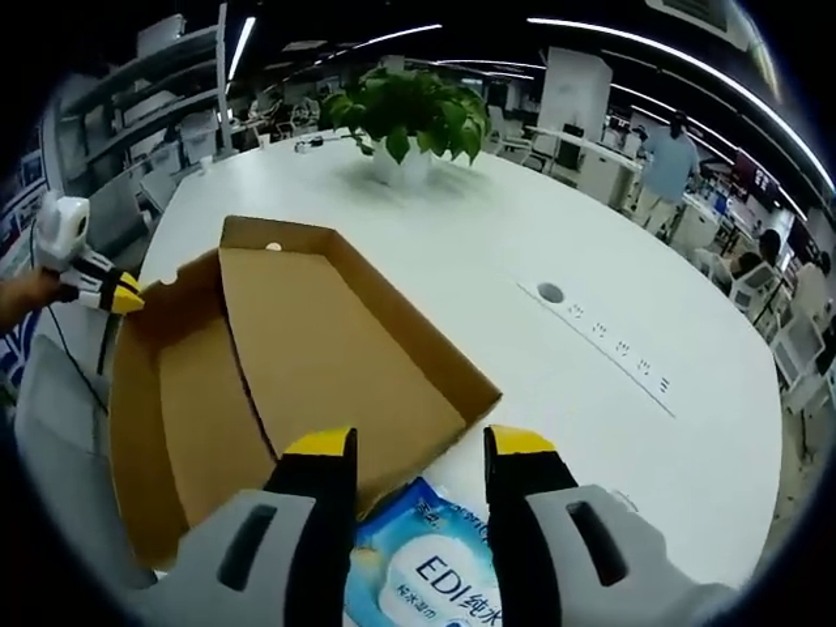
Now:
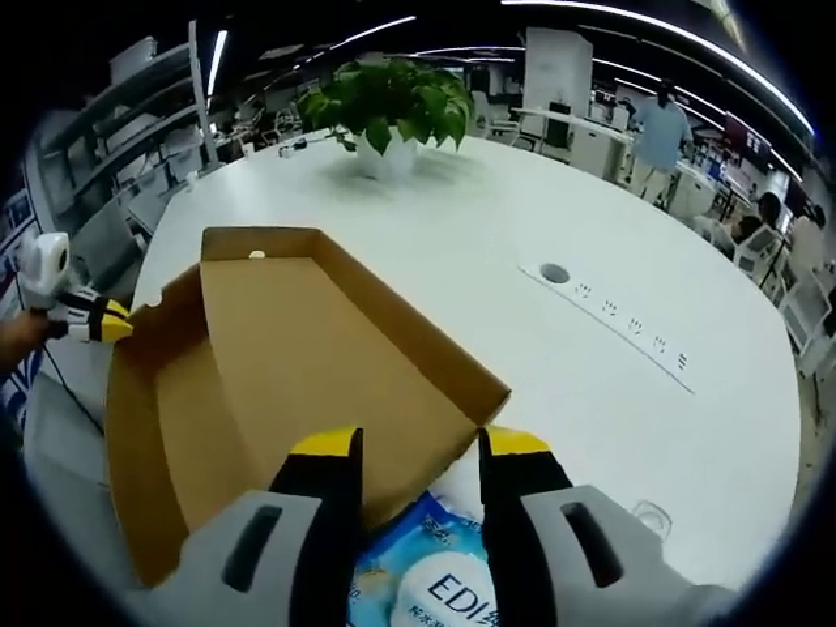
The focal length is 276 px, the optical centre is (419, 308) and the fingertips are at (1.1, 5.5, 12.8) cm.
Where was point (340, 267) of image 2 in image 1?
[353, 268]
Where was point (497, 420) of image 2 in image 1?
[492, 420]
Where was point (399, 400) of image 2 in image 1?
[401, 394]
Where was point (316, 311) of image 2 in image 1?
[329, 307]
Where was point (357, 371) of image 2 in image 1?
[365, 365]
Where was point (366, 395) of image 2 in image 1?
[370, 392]
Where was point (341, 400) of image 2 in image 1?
[348, 395]
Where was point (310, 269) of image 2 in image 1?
[323, 267]
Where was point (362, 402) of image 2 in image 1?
[366, 399]
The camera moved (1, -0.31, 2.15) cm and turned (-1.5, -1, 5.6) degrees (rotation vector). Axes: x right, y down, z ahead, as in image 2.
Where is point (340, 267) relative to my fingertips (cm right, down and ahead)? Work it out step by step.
Match in image 1: (353, 268)
Lens distortion: too large to triangulate
Depth: about 29.6 cm
Right of the camera: about -8.8 cm
Down from the camera: about -4.6 cm
Offset = (right, down, depth) - fingertips = (-8.8, -4.6, 29.6) - (1.1, 5.5, 12.8) = (-9.9, -10.1, 16.8) cm
Is that point where the fingertips would close? no
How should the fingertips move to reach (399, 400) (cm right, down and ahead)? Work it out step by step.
Match in image 1: (401, 394)
Lens distortion: small
With the camera's turn undone = (401, 394) rotated by (1.5, 1, -5.6) degrees = (414, 387)
Disparity in x = 414 - 399 = 15 px
Pixels from centre = 414 - 419 = -5 px
Depth = (focal length * move right - pixels from centre * move ahead) / disparity = (276 * 1 - (-5) * 2.15) / 15 = (276 - (-10.75)) / 15 = 286.75 / 15 = 19.1 cm
Right of the camera: about -1.5 cm
Down from the camera: about 6.6 cm
Offset = (right, down, depth) - fingertips = (-1.5, 6.6, 19.1) - (1.1, 5.5, 12.8) = (-2.6, 1.1, 6.3) cm
Is that point where the fingertips would close? no
